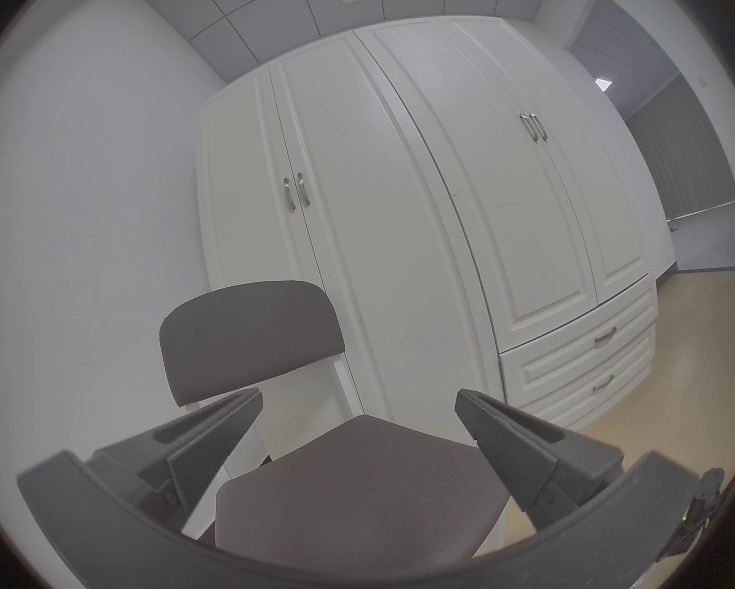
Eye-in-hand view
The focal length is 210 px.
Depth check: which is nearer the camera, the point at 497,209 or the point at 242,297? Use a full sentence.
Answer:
From the camera's viewpoint, the closer of the point at 497,209 and the point at 242,297 is the point at 242,297.
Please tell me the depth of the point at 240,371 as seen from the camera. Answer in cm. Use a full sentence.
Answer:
The camera is separated from the point at 240,371 by 35.6 cm.
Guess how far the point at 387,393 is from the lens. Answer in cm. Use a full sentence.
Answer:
The distance from the camera to the point at 387,393 comes out to 55.7 cm.
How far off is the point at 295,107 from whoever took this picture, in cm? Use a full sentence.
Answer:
From the viewpoint of this photo, the point at 295,107 is 55.7 cm away.
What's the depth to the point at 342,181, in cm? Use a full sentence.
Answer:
Measured from the camera, the point at 342,181 is 54.9 cm away.
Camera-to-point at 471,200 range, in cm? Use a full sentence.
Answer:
From the lens, the point at 471,200 is about 51.3 cm away.
